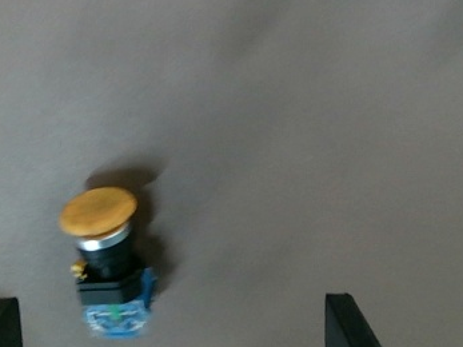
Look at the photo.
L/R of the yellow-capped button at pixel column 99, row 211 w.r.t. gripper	Left
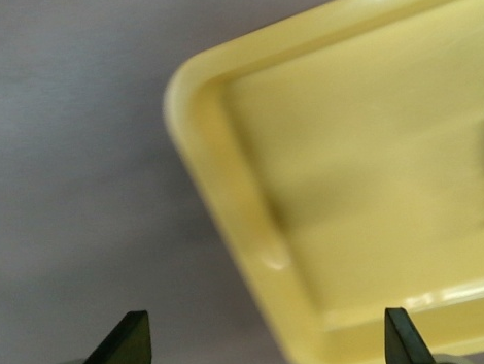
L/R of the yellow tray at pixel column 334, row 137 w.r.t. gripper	Right
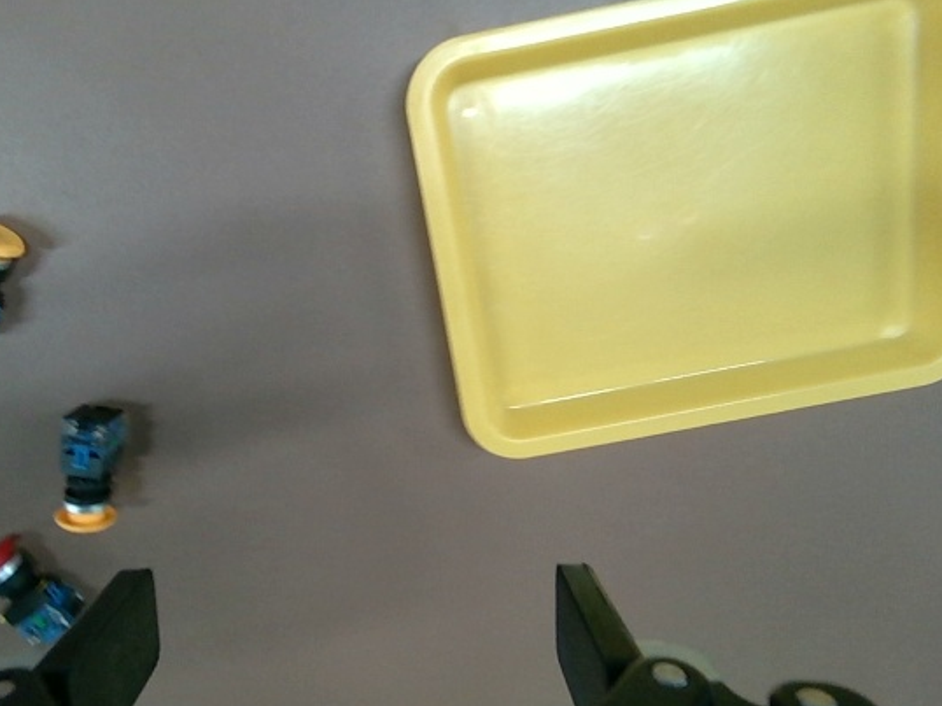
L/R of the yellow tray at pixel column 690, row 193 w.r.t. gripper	Right
